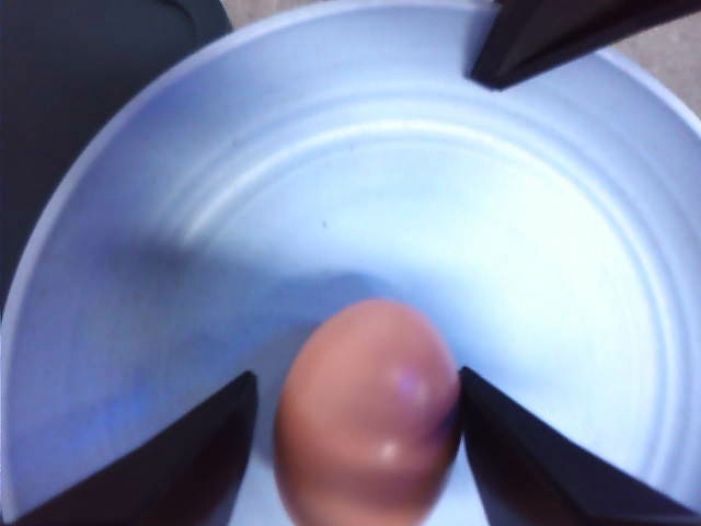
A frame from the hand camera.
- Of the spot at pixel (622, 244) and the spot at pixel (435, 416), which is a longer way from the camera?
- The spot at pixel (622, 244)
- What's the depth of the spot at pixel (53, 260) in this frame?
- 13.0 cm
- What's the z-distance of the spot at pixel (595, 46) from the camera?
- 12.5 cm
